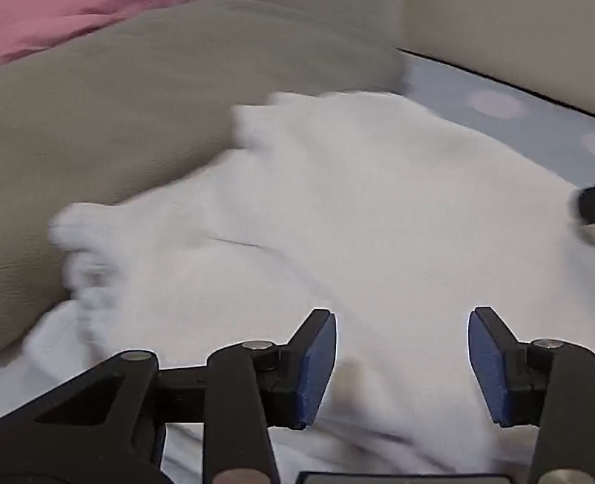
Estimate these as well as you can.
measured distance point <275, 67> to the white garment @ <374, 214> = 307mm
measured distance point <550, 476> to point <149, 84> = 461mm
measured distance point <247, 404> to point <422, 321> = 136mm
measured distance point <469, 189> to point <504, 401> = 209mm
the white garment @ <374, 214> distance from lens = 272mm
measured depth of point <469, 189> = 287mm
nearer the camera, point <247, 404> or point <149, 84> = point <247, 404>
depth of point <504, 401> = 94mm
